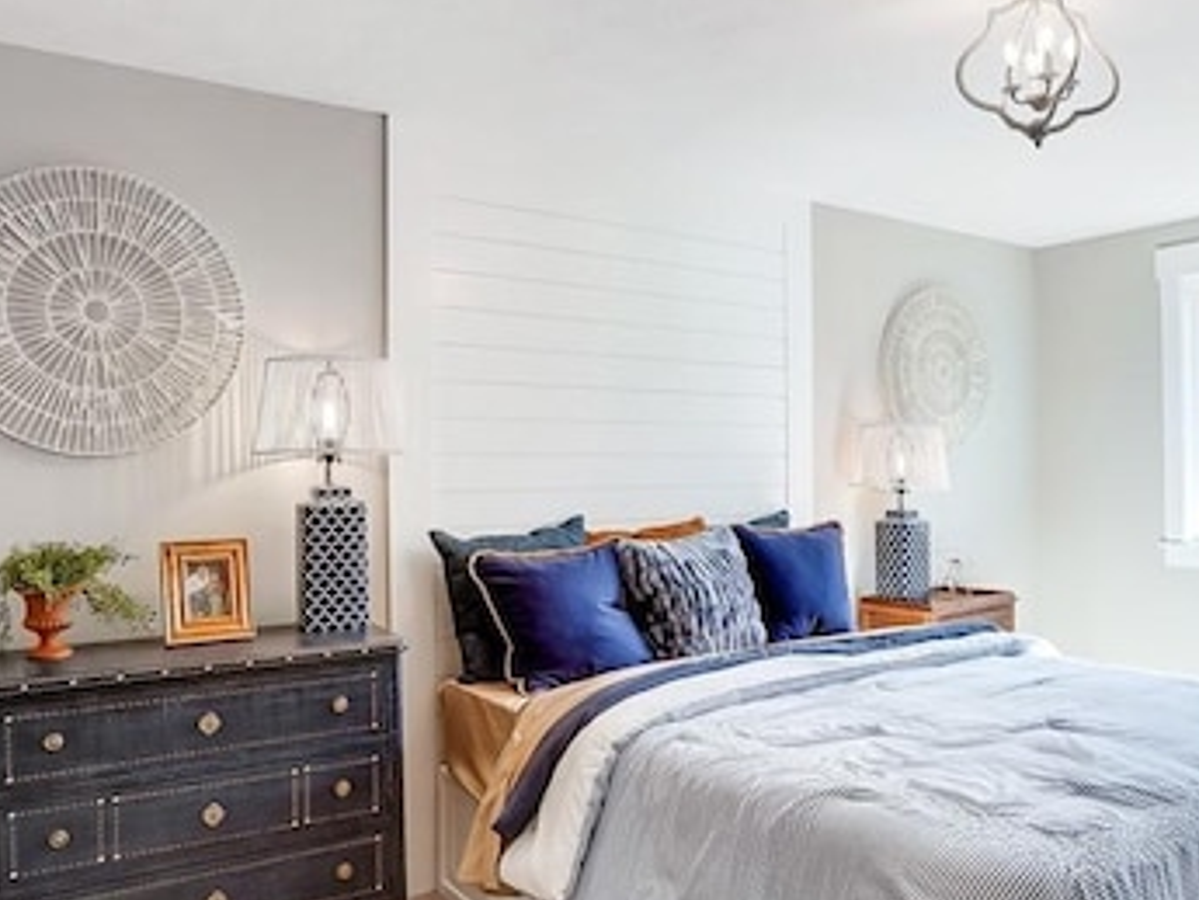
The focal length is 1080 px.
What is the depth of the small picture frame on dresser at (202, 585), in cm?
276.2
